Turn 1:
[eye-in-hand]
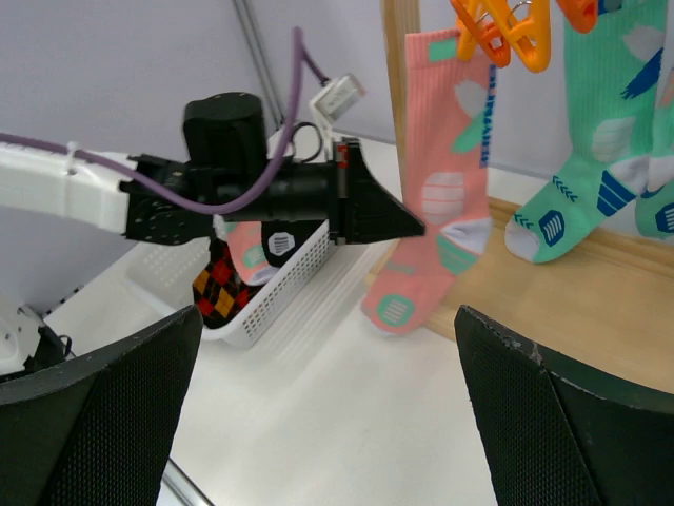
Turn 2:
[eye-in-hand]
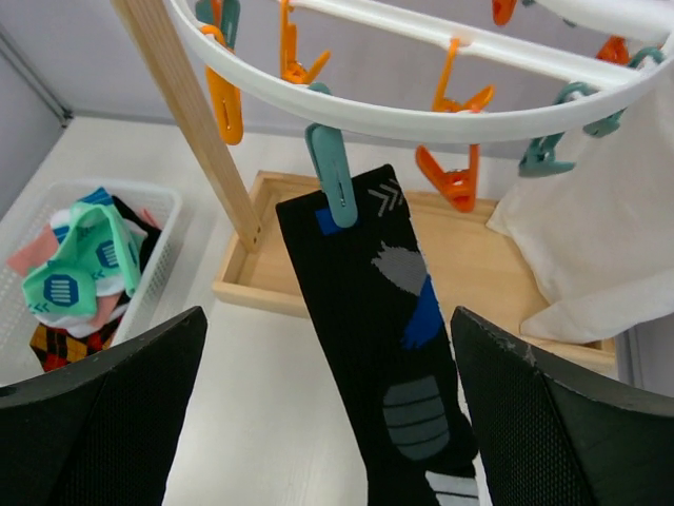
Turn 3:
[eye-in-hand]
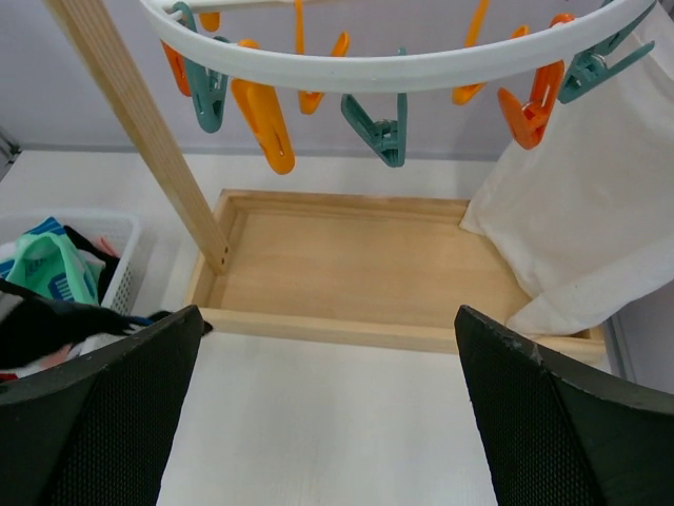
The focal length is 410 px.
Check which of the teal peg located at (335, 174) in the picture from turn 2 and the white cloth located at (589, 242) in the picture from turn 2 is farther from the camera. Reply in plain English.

The white cloth, it's more distant.

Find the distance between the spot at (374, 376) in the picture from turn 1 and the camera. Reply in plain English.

About 0.542 m from the camera.

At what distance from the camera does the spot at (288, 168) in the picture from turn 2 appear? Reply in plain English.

It's 0.798 m away.

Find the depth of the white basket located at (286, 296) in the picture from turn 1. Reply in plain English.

I'd say 0.622 m.

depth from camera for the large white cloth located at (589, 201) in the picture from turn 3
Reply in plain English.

0.456 m from the camera.

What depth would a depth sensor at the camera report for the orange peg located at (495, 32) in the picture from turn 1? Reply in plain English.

I'd estimate 0.278 m.

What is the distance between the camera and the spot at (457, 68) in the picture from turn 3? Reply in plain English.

Close to 0.173 m.

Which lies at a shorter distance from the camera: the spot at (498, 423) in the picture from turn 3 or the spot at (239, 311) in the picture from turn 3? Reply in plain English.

Looks like the spot at (498, 423) in the picture from turn 3.

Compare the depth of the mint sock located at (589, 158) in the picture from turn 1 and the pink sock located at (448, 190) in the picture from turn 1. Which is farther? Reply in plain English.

It would be the mint sock.

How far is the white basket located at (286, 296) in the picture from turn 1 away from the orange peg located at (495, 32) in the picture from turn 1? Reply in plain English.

About 0.445 m apart.

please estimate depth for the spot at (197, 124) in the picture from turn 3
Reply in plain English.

Close to 0.805 m.

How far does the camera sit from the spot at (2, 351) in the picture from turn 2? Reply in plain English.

Maybe 0.630 m.

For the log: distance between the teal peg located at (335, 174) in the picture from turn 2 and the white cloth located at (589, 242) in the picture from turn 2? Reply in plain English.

The distance is about 0.429 m.

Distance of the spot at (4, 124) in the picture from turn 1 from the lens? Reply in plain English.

0.674 m from the camera.

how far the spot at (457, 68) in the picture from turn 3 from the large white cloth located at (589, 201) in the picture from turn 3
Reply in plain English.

Estimated: 0.366 m.

